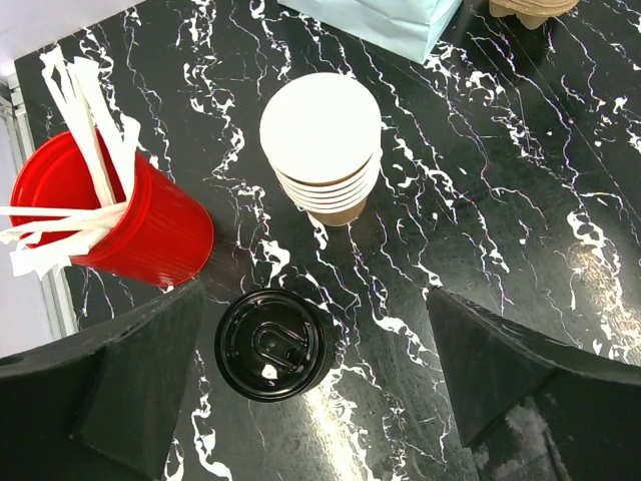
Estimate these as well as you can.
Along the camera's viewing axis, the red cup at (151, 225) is 31.5 cm out.
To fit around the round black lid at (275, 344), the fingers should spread 8.9 cm.
